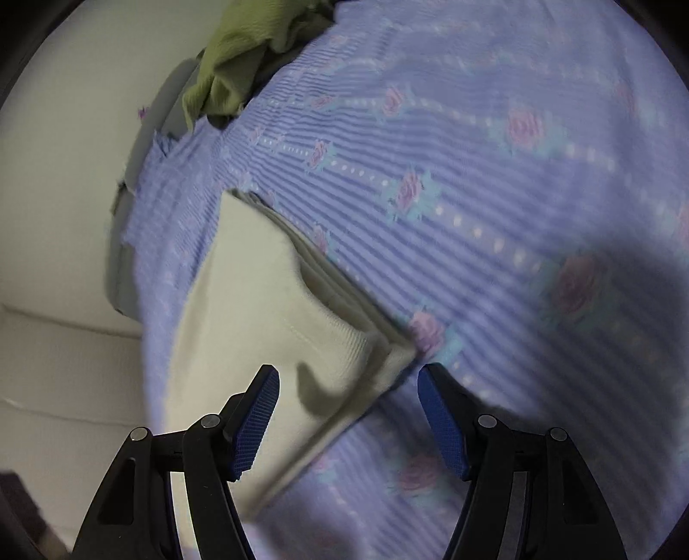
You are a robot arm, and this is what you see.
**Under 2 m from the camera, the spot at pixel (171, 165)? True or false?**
True

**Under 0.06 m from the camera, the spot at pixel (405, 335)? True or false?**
False

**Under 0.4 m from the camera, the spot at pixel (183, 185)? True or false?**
False

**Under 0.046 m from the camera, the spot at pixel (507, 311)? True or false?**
False

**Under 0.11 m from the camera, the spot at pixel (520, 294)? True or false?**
True

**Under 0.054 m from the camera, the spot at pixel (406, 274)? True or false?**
False

